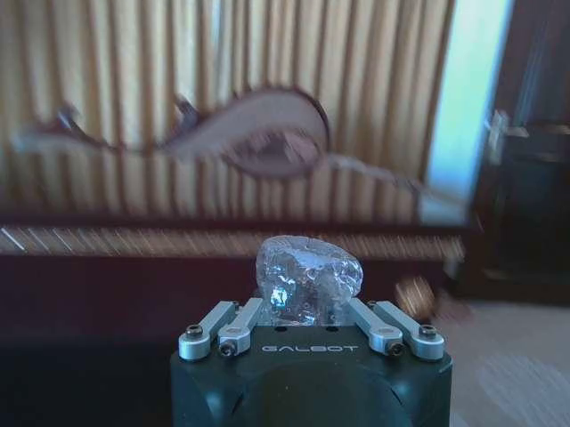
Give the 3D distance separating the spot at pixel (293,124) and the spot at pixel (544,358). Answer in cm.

157

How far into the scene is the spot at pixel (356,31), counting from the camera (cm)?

238

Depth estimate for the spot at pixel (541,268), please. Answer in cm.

185

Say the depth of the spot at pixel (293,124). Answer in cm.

185

